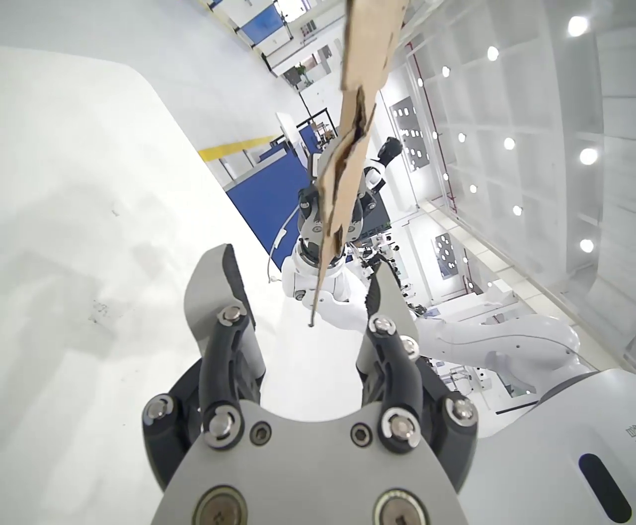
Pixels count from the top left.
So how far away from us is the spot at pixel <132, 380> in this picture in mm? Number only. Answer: 249
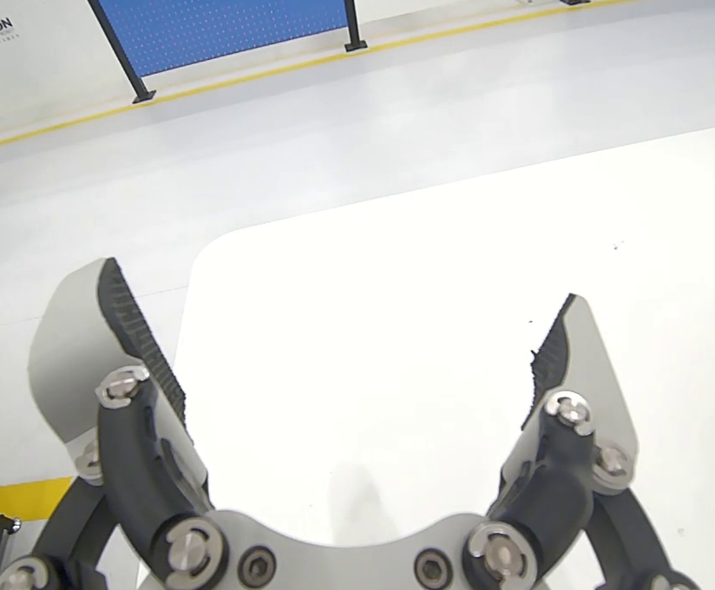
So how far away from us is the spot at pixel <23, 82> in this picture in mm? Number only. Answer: 2351
